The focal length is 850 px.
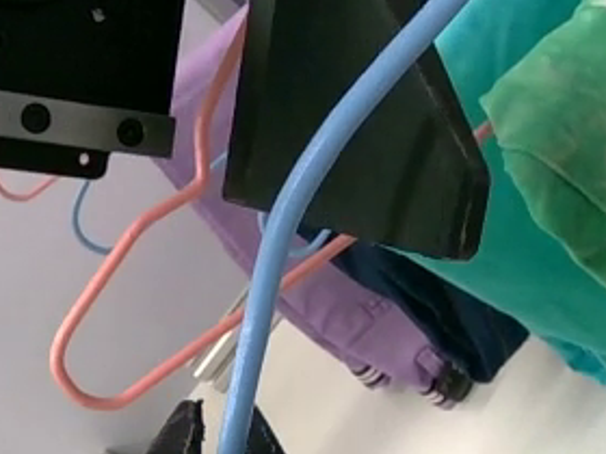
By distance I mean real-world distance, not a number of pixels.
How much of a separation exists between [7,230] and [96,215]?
3.48 inches

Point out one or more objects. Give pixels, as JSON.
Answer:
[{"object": "blue hanger", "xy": [392, 74]}]

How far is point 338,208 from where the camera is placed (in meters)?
0.142

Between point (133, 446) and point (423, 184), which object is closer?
point (423, 184)

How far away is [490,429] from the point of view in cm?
60.4

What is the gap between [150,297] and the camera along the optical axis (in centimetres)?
89.5

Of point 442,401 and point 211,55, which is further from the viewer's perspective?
point 442,401

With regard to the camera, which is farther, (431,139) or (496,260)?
(496,260)

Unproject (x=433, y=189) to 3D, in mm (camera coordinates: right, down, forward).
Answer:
(19, -5, 125)

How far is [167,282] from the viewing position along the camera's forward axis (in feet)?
2.947

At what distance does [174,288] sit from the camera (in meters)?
0.904

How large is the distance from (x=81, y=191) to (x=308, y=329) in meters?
0.295

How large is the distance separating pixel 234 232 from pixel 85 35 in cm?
39.6

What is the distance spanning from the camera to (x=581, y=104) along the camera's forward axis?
0.285 m

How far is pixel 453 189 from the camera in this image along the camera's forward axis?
122 mm

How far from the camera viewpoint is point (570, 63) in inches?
11.39

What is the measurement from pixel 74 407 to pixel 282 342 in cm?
24.9

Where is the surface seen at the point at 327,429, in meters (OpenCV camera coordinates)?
(0.021, 0.172, 0.713)
